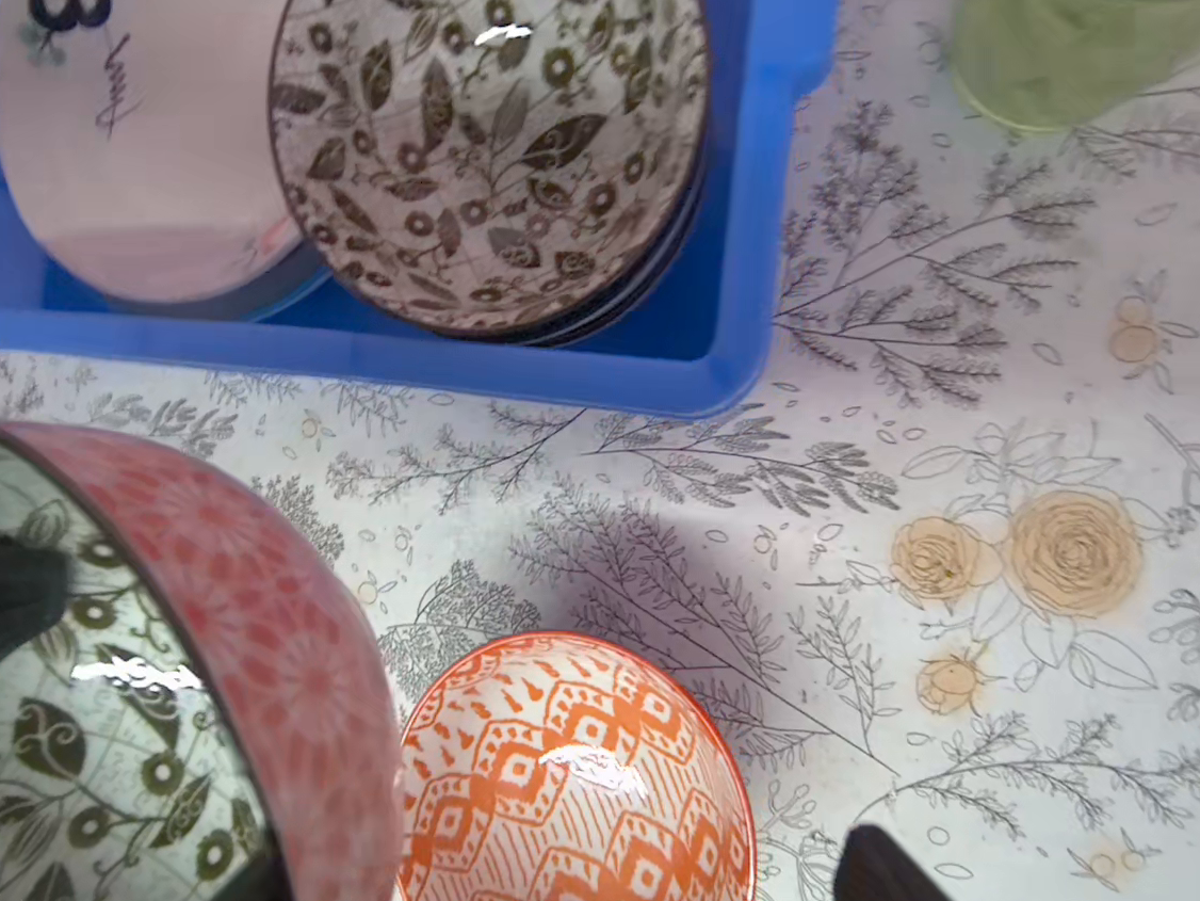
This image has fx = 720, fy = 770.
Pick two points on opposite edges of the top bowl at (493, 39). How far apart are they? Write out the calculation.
Physical size ≈ 11.3 cm
Opposite edges: (276, 48), (705, 131)
Size in pixels = √((705 - 276)² + (131 - 48)²) = 437 px
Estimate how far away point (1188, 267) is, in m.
0.23
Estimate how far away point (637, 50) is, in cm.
20.6
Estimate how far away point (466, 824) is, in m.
0.26
